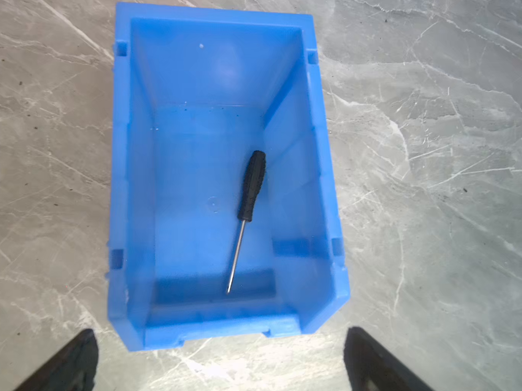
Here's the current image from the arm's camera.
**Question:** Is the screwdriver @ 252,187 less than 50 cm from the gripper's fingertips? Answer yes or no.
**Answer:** yes

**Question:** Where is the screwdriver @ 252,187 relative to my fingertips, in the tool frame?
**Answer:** right by 3.2 cm, down by 2.7 cm, forward by 19.0 cm

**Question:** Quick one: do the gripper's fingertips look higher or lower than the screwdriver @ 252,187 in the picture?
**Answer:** lower

